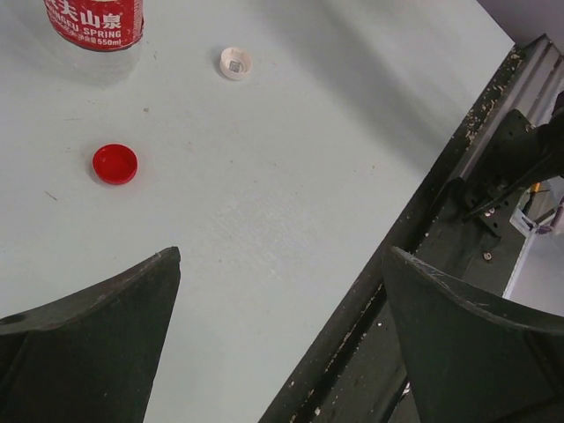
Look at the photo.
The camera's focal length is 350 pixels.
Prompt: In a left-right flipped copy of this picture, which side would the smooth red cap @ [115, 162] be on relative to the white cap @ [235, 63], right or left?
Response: right

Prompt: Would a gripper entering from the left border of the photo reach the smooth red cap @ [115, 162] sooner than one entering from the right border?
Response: yes

